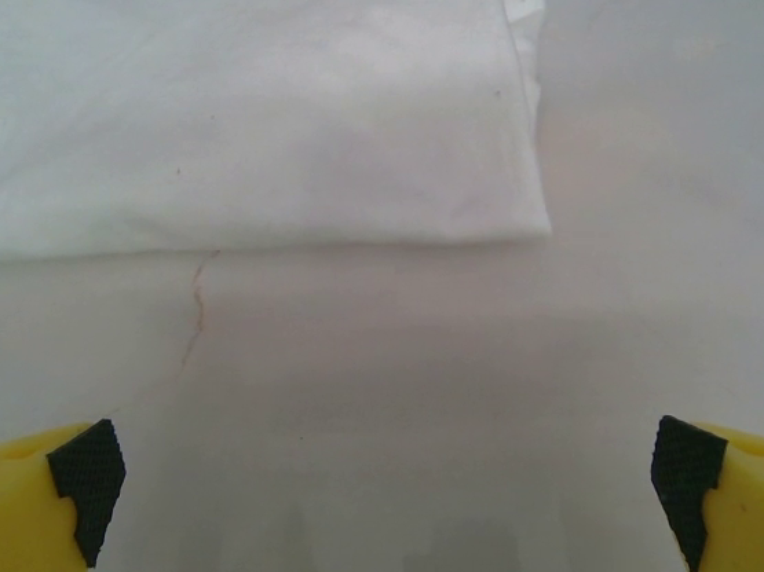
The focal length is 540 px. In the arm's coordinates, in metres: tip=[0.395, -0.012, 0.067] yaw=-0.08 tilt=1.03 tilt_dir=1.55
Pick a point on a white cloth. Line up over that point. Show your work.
White cloth: pixel (201, 84)
Where the gripper would land: (406, 496)
Gap right in the image ≈ -0.080 m
Gap up in the image ≈ 0.162 m
Image right, in the arm's axes = (cos(yaw), sin(yaw)) = (cos(-0.08), sin(-0.08)) = (0.997, -0.080)
Image up, in the arm's axes = (-sin(yaw), cos(yaw)) = (0.080, 0.997)
Move = gap right × image right + gap up × image up = -0.080 × (0.997, -0.080) + 0.162 × (0.080, 0.997) = (-0.067, 0.168) m
Goal = tip + move = (0.395, -0.012) + (-0.067, 0.168) = (0.328, 0.156) m
Distance to move = √((-0.067)² + 0.168²) = 0.181 m
Already lined up (within 0.02 m)? 0.181 ≥ 0.02, so no
